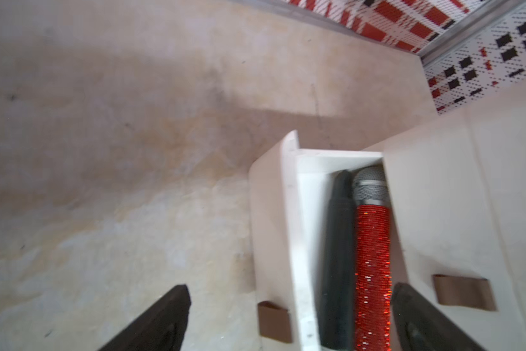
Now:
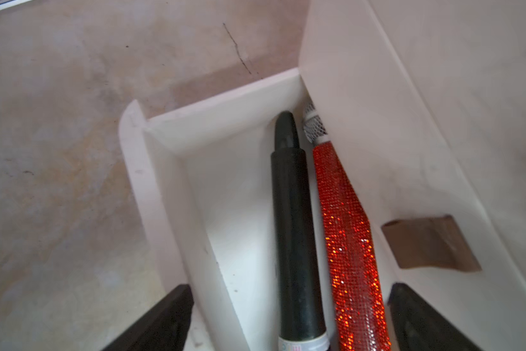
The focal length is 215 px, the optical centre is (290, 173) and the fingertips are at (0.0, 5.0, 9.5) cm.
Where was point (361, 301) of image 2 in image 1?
[377, 333]
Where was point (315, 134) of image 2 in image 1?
[368, 196]
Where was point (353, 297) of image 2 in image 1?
[372, 328]
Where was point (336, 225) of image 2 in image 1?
[367, 268]
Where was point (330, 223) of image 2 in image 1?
[362, 265]
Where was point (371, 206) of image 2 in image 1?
[416, 264]
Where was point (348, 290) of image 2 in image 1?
[368, 321]
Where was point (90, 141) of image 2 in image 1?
[193, 124]
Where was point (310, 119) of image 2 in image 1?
[366, 185]
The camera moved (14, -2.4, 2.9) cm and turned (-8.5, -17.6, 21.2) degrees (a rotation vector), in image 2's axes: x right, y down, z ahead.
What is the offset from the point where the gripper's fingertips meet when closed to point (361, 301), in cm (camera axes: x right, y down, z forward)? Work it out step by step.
Same point in image 1: (377, 333)
Lens distortion: small
Corrected for the turn = (377, 333) rotated by (8.5, 17.6, -21.2) degrees = (512, 260)
Disparity in x = 512 - 361 = 151 px
Pixels from centre = 512 - 290 = 222 px
Depth = (focal length × move right - pixels from centre × move ahead) / disparity = (215 × 14 - 222 × 2.9) / 151 = (3010 - 643.8) / 151 = 2366.2 / 151 = 15.7 cm
Right of the camera ≈ 5.2 cm
Down from the camera ≈ 8.7 cm
From the fingertips = (right, down, depth) - fingertips = (5.2, 8.7, 15.7) - (0.0, 5.0, 9.5) = (5.2, 3.7, 6.2) cm
Is that point where the fingertips would close? no
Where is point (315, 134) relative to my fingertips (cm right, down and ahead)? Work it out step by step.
Same point in image 1: (368, 196)
Lens distortion: small
Corrected for the turn = (368, 196) rotated by (8.5, 17.6, -21.2) degrees = (452, 116)
Disparity in x = 452 - 315 = 137 px
Pixels from centre = 452 - 290 = 162 px
Depth = (focal length × move right - pixels from centre × move ahead) / disparity = (215 × 14 - 162 × 2.9) / 137 = (3010 - 469.8) / 137 = 2540.2 / 137 = 18.5 cm
Right of the camera ≈ 2.2 cm
Down from the camera ≈ -3.2 cm
From the fingertips = (right, down, depth) - fingertips = (2.2, -3.2, 18.5) - (0.0, 5.0, 9.5) = (2.2, -8.2, 9.0) cm
Is that point where the fingertips would close? no
